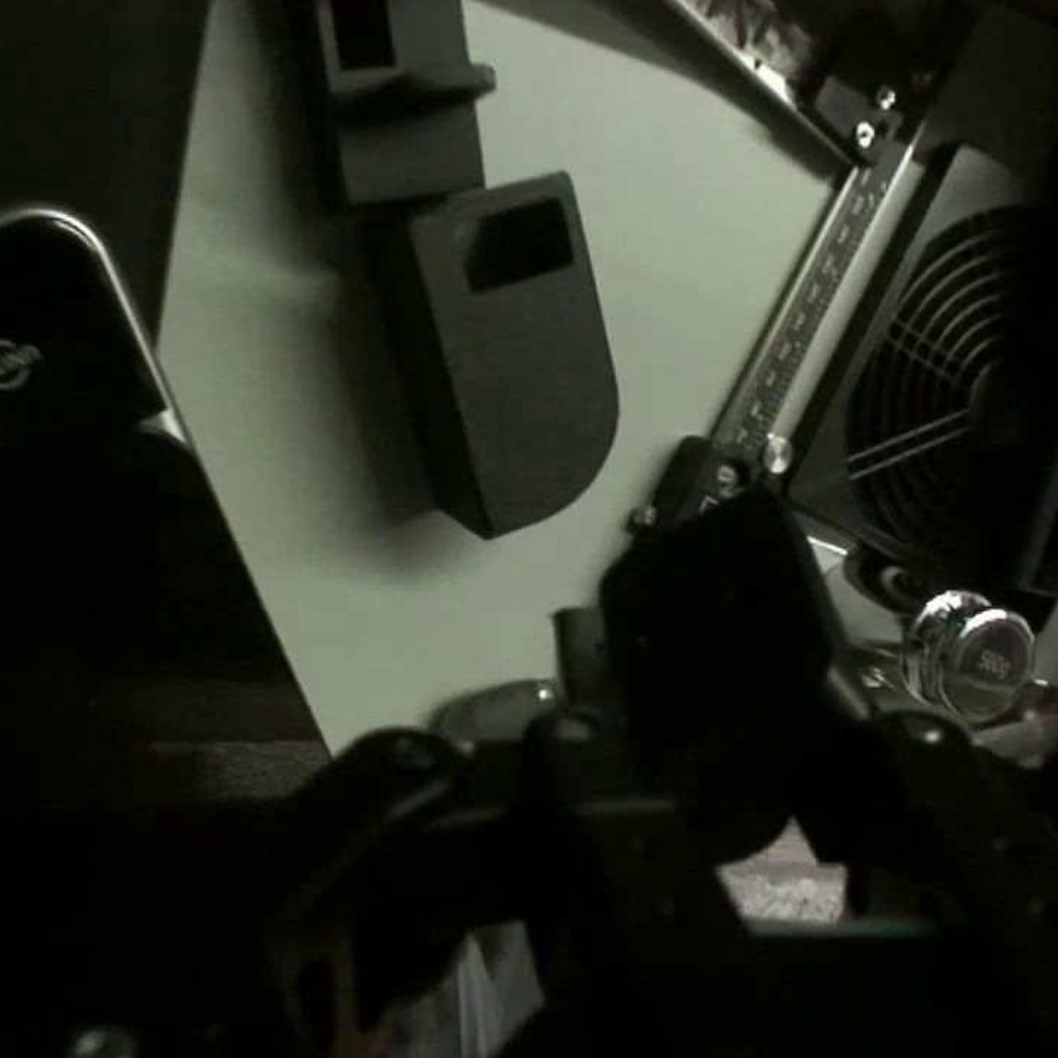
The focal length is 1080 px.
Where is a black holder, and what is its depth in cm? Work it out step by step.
Pixel: (482, 259)
Edges: (464, 194), (544, 516)
Size in the image = √((544 − 464)² + (516 − 194)²) = 332 px
True size ≈ 8.0 cm
Distance from the camera = focal length × true size / size in the image = 1080 × 8.0 / 332 = 26.0 cm
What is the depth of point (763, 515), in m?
0.159
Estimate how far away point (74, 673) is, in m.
0.254
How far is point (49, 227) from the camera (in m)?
0.233
